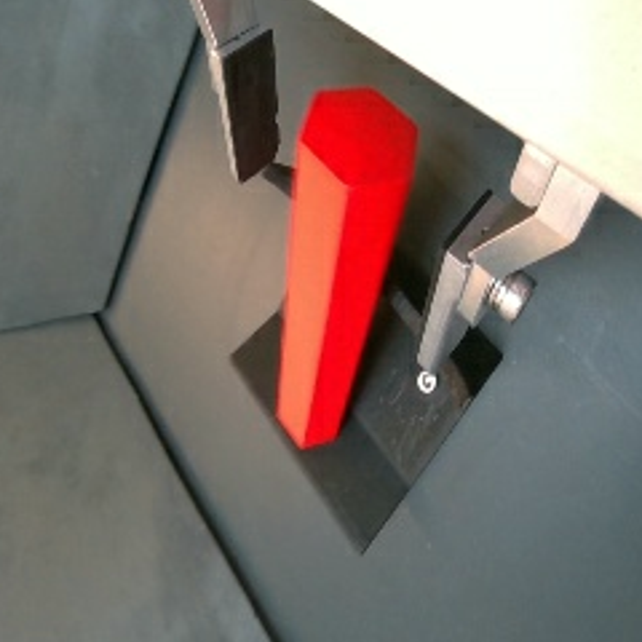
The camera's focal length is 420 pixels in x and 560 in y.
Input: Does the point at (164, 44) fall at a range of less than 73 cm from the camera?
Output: yes
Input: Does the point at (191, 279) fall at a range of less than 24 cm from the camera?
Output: no
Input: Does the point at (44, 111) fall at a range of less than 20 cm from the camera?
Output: no
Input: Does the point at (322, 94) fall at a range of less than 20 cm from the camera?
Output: yes
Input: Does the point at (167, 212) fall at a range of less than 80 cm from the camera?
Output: yes
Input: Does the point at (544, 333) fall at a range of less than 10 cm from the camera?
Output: no
